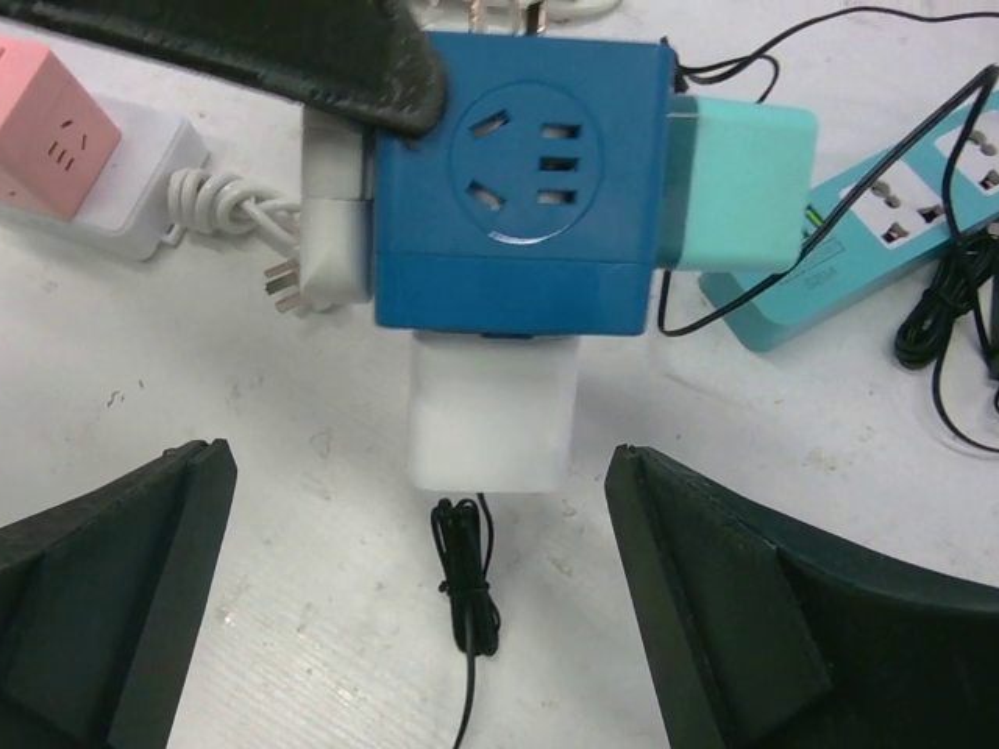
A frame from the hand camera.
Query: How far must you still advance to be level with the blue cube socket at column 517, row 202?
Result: around 3.2 cm
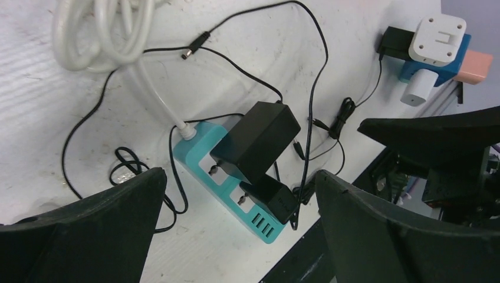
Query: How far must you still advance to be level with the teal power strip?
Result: around 5.5 cm
